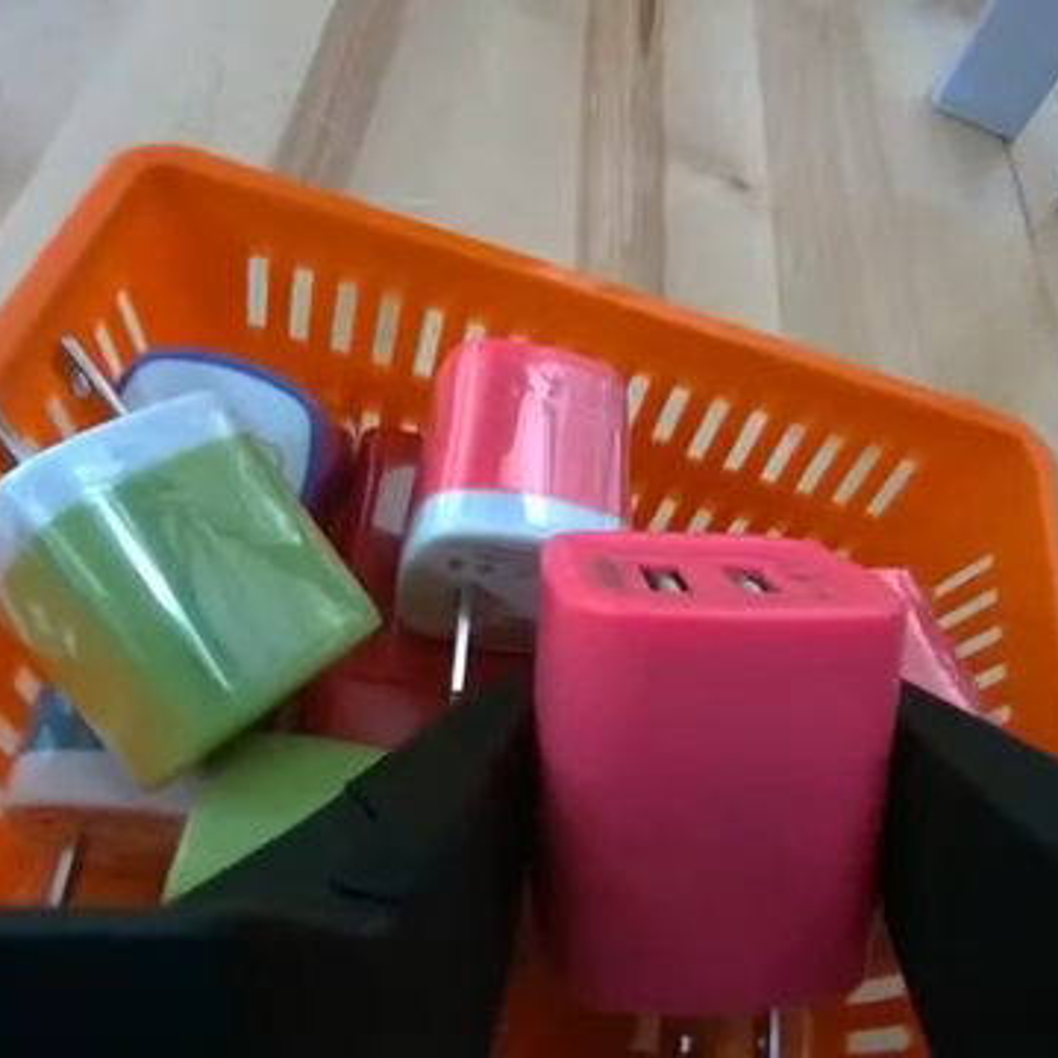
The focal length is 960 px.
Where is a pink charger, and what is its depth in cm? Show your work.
Pixel: (712, 747)
Opposite edges: (538, 765), (882, 785)
Apparent size = sqrt((882 - 538)^2 + (785 - 765)^2) = 345 px
Real size ≈ 3.1 cm
Distance = focal length * real size / apparent size = 960 * 3.1 / 345 = 8.6 cm
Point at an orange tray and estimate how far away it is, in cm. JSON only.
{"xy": [956, 501], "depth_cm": 16.5}
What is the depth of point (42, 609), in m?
0.102
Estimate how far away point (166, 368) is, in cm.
12.8
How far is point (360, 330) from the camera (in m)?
0.159
